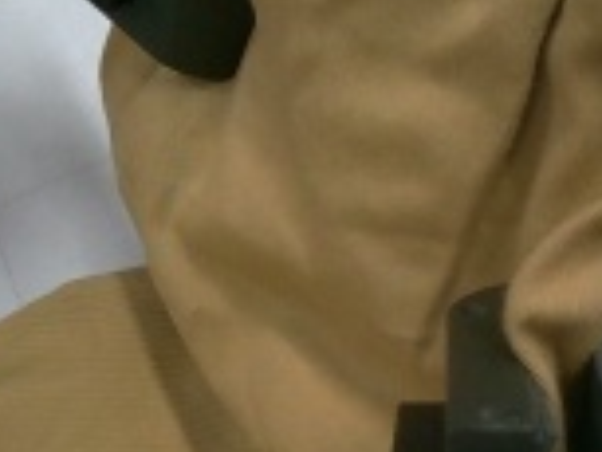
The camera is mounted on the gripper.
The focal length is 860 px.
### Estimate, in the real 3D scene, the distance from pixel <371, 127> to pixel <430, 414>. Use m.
Straight line: 0.034 meters.

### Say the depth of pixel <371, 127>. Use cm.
The camera is 10.1 centimeters from pixel <371, 127>.

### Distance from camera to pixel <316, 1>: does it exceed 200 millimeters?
No

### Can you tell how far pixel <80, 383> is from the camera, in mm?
Approximately 222 millimeters.

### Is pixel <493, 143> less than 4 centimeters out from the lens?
No

